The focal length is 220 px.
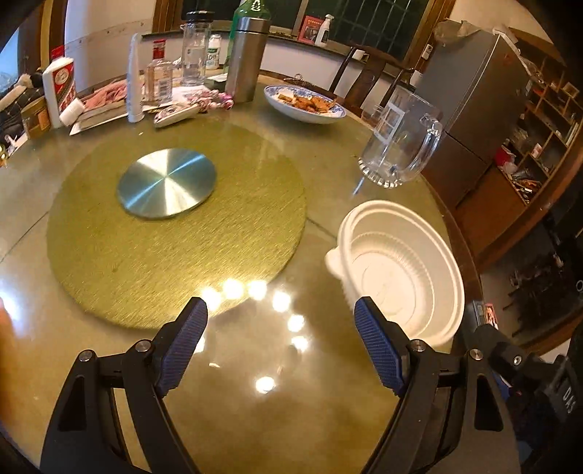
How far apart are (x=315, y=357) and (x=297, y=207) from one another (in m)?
0.16

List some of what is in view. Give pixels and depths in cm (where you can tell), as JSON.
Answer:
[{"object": "lazy Susan", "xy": [174, 233], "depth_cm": 19.8}, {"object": "glass mug", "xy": [399, 145]}]

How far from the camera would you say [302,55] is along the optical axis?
3.630ft

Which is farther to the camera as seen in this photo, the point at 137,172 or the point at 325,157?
the point at 325,157

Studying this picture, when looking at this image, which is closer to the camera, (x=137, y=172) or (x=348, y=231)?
(x=348, y=231)

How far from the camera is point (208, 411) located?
0.14 meters

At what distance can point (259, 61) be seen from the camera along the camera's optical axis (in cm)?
34.1

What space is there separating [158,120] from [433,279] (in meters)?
0.43

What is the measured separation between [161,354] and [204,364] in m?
0.11

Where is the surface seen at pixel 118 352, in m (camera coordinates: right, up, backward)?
(-0.141, -0.099, -0.138)

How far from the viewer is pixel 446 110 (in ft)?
2.89

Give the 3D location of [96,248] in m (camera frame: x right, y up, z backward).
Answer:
(-0.180, -0.009, -0.164)

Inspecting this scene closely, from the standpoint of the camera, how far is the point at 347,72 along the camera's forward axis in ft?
3.69

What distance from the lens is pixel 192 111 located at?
1.021ft

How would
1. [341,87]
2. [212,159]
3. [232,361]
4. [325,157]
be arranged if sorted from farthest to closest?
[341,87]
[325,157]
[212,159]
[232,361]

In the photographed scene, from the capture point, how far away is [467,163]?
1009 mm

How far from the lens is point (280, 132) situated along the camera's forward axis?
0.38 metres

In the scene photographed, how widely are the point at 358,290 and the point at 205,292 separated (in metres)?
0.12
